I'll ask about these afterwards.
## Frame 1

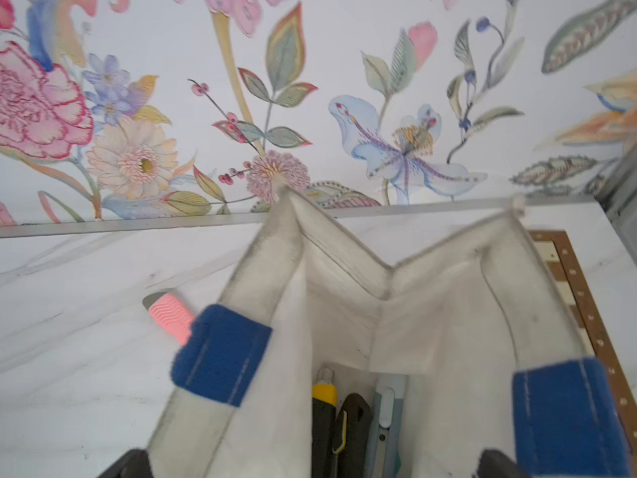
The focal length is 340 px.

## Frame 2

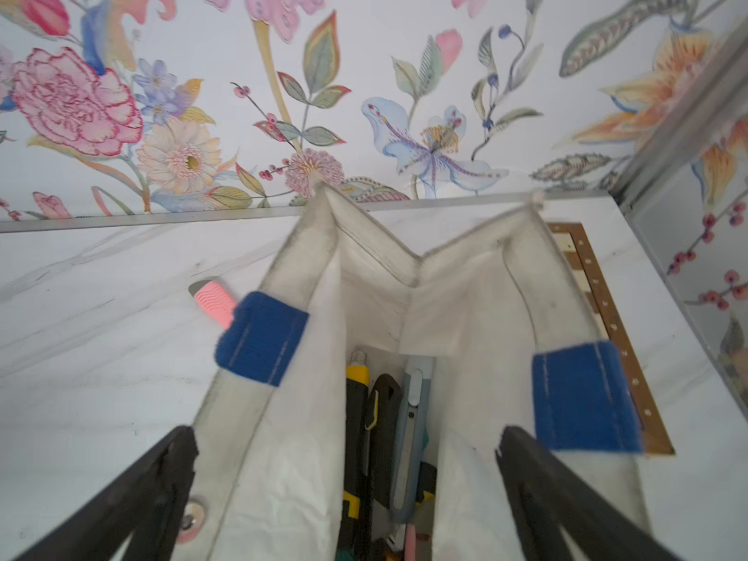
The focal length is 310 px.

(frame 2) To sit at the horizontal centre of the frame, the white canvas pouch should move right.
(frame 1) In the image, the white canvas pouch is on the left.
